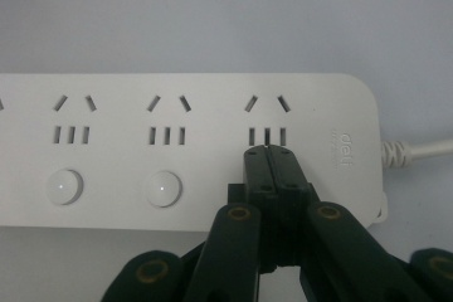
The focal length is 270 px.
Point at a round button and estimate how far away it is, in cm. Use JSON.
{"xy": [64, 181], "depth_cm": 11.3}
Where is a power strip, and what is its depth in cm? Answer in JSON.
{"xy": [107, 151], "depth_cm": 11.6}
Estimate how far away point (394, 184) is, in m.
0.138
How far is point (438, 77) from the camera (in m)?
0.147
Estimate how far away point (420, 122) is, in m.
0.143
